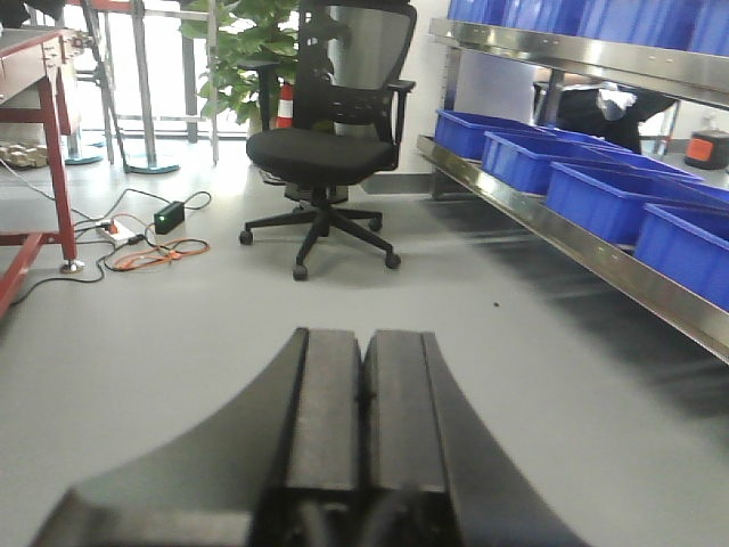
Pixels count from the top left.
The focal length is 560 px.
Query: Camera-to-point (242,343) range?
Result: 5.5ft
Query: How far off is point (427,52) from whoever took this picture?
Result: 9.0ft
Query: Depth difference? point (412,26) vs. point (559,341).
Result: 1.2ft
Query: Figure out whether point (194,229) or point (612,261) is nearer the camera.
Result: point (612,261)
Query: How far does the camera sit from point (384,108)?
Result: 7.4ft
